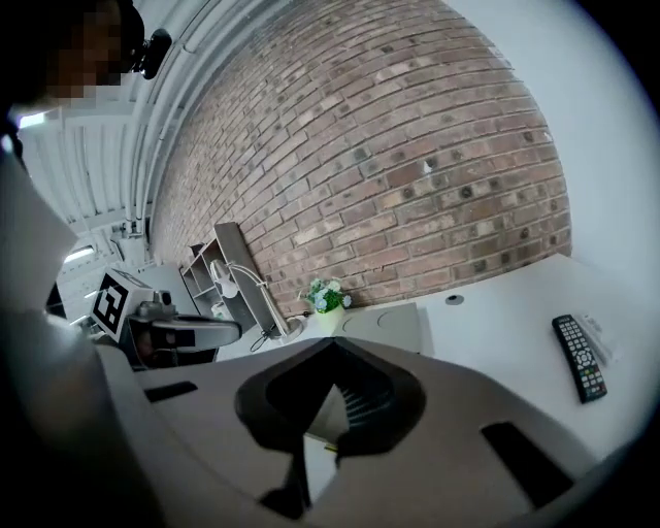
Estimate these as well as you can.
### depth from camera for the flower pot at column 328, row 301
[cm] Tell me briefly.
Close to 51.5 centimetres.

### I want the one farther from the camera, the spot at column 192, row 275 or the spot at column 238, row 208. Tell me briefly.
It's the spot at column 192, row 275.

### From the camera, how far is the spot at column 394, row 189 (cm)? Tell me briefly.
About 44.4 centimetres.

### The spot at column 318, row 138 or the spot at column 448, row 139, farther from camera? Tell me briefly.
The more distant is the spot at column 318, row 138.

### The spot at column 278, row 343 — depth (cm)? Tell me briefly.
Around 57.0 centimetres.

### Estimate the camera's range to the spot at column 435, row 260. [cm] Tell me briefly.
Roughly 46.0 centimetres from the viewpoint.

